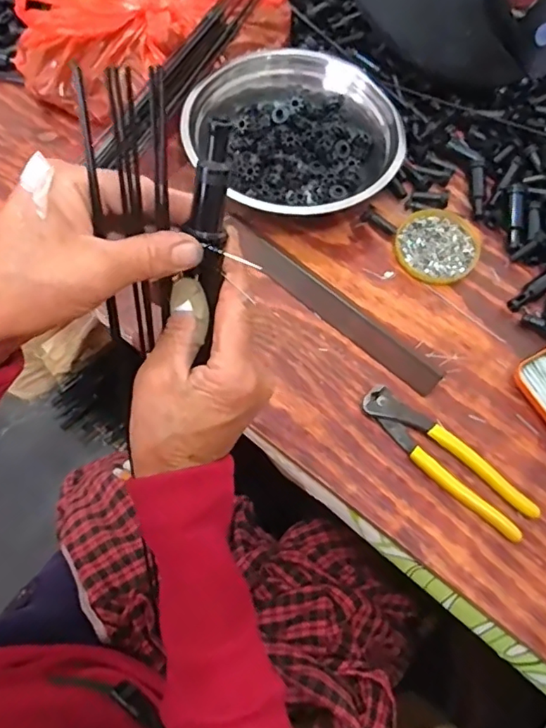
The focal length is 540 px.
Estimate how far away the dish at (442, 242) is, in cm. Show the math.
Edges: (393, 247), (480, 247)
Actual span across the line of sight ≈ 9.0 cm
Apparent span = 480 − 393 = 87 px
Distance from the camera = focal length × actual span ÷ apparent span = 540 × 9.0 ÷ 87 = 55.9 cm
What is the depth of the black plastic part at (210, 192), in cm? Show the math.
Edges: (214, 120), (205, 245)
Actual span across the line of sight ≈ 6.7 cm
Apparent span = √((214 − 205)² + (245 − 120)²) = 125 px
Distance from the camera = focal length × actual span ÷ apparent span = 540 × 6.7 ÷ 125 = 28.9 cm
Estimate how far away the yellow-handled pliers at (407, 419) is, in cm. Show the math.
Edges: (371, 388), (535, 518)
Actual span across the line of sight ≈ 17.8 cm
Apparent span = √((535 − 371)² + (518 − 388)²) = 209 px
Distance from the camera = focal length × actual span ÷ apparent span = 540 × 17.8 ÷ 209 = 46.0 cm
